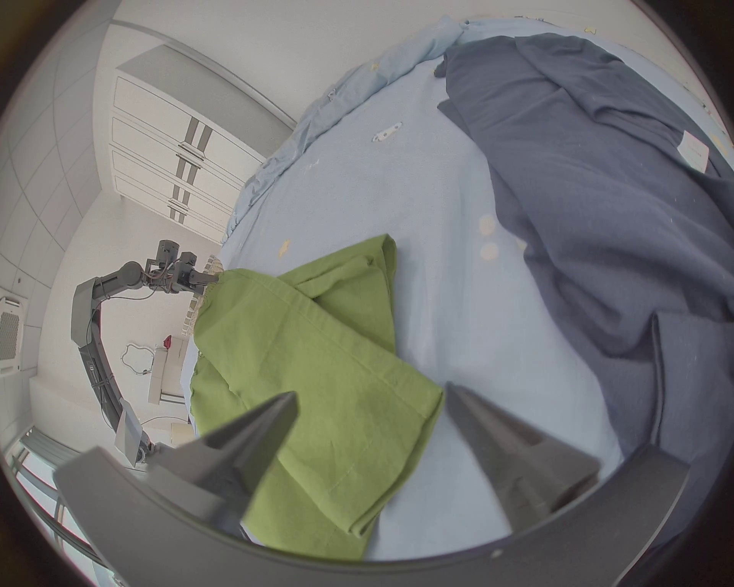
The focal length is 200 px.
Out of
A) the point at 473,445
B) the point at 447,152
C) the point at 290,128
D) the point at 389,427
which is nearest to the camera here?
the point at 473,445

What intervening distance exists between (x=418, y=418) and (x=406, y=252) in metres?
0.102

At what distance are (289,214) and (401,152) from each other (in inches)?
9.46

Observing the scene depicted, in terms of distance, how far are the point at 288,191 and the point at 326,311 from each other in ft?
1.409

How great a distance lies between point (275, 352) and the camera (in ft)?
0.528

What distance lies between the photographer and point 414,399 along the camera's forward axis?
8.7 cm

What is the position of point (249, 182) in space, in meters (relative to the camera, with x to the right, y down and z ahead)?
(-0.587, -0.563, 0.827)

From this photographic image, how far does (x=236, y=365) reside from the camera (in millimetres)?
193

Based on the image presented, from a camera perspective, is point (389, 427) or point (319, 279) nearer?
point (389, 427)

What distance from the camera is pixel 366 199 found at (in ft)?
0.640

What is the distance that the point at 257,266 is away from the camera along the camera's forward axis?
0.361 metres

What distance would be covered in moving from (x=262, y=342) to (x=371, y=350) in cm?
11.9

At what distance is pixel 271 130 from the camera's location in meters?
1.141

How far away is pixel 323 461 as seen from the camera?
0.322ft

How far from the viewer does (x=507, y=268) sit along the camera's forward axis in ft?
0.289

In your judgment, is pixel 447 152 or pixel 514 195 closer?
pixel 514 195

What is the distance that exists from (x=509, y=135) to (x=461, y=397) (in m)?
0.172

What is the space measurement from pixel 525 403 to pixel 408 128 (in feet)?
0.966

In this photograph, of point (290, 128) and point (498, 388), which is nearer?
point (498, 388)

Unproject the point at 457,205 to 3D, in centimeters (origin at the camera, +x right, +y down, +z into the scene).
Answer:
(6.2, -6.0, 12.0)

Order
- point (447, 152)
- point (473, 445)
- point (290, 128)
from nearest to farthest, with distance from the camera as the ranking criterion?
point (473, 445) → point (447, 152) → point (290, 128)

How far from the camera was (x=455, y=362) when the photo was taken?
0.296ft

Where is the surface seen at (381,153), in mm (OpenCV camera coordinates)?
(19, -178, 218)
